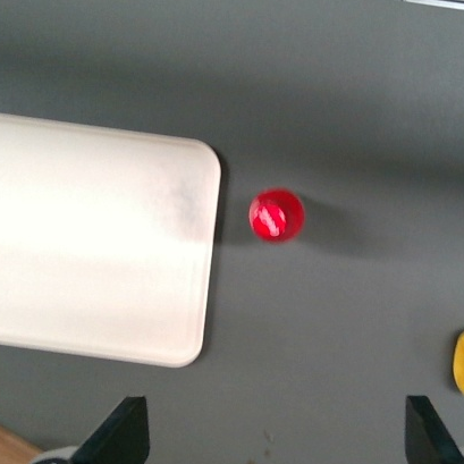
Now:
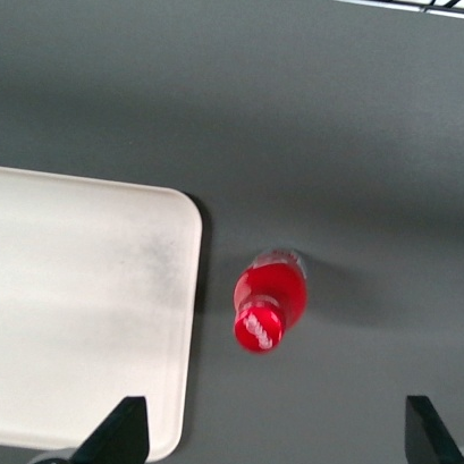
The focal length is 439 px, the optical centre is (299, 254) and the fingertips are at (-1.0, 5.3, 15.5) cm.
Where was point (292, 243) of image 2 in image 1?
[294, 187]
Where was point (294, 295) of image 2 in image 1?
[296, 230]
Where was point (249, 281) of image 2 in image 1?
[259, 218]
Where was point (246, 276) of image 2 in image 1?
[257, 214]
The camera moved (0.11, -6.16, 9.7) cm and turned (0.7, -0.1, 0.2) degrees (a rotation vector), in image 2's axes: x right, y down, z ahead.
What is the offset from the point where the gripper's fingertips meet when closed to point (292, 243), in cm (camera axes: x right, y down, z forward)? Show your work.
In image 1: (294, 187)
Lens distortion: small
Corrected for the turn = (294, 187) rotated by (-0.7, 0.1, -0.2) degrees = (295, 192)
Parallax in y = 192 - 243 = -51 px
Pixels from centre = 192 - 254 = -62 px
Depth = (focal length * move down - pixels from centre * move ahead) / parallax = (439 * (-6.16) - (-62) * 9.7) / (-51) = (-2704.24 - (-601.4)) / (-51) = -2102.84 / (-51) = 41.2 cm
Right of the camera = (x - centre x) * depth / focal length = (292 - 299) * 41.2 / 439 = -0.7 cm
Down from the camera = (y - centre y) * depth / focal length = (243 - 254) * 41.2 / 439 = -1.0 cm
Offset = (right, down, depth) - fingertips = (-0.7, -1.0, 41.2) - (-1.0, 5.3, 15.5) = (0.3, -6.3, 25.7) cm
Would closing now pinch that exact spot? no
